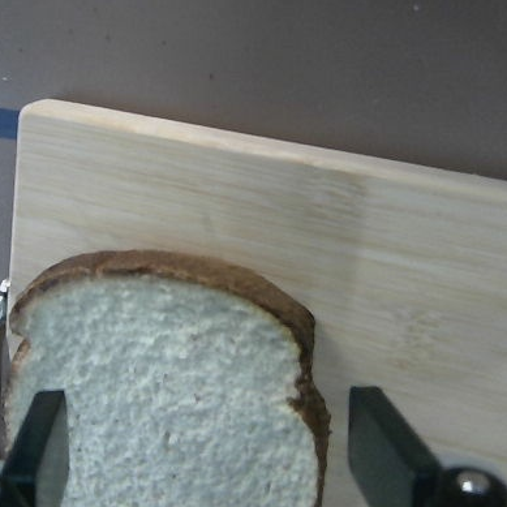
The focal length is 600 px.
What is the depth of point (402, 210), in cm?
15.7
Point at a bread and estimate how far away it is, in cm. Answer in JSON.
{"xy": [176, 352], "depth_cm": 17.2}
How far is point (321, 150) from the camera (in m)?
0.167
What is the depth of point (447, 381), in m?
0.166
